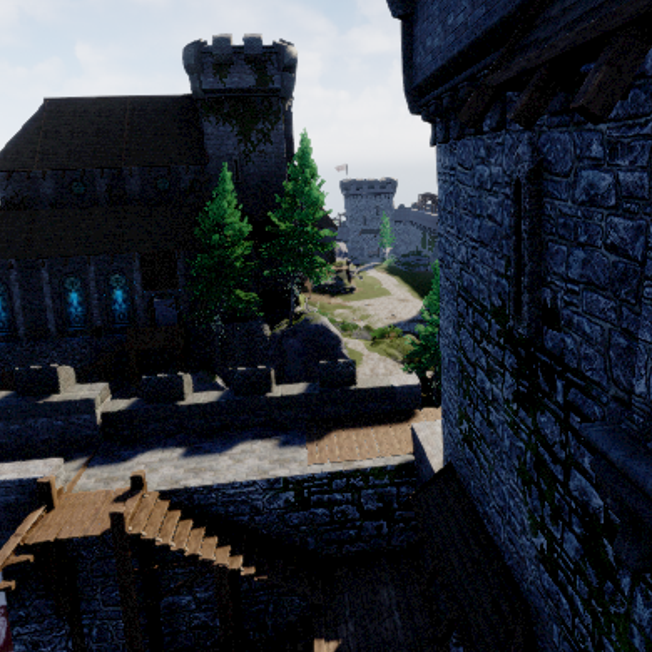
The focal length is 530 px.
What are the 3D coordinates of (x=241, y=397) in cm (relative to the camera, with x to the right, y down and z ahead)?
(-287, 236, 1946)

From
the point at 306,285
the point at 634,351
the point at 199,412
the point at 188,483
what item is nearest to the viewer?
the point at 634,351

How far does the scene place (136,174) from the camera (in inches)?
1571

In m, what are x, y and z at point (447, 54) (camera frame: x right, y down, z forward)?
(2.13, -4.76, 8.72)

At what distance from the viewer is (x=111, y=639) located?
17.3m

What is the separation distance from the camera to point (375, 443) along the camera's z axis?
17.6 metres

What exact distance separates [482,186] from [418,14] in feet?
14.7

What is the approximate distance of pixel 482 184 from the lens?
8.75 m

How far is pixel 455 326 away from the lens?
11.2 meters

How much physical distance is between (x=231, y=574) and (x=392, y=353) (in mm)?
32750

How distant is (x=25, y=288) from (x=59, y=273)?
2468mm

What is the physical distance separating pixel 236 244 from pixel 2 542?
83.9 ft

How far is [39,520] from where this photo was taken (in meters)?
15.0

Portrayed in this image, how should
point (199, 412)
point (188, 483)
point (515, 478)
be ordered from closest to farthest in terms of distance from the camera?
point (515, 478)
point (188, 483)
point (199, 412)

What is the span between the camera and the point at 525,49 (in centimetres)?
438

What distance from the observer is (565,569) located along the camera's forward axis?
7.13 metres

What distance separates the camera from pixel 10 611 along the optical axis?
55.4 ft

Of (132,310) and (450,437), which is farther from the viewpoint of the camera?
(132,310)

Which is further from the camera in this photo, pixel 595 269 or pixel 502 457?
pixel 502 457

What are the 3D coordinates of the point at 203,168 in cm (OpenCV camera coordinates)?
(-904, -1191, 3958)

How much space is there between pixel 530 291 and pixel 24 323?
1572 inches

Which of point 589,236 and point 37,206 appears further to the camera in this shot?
point 37,206

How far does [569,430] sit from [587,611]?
213 centimetres
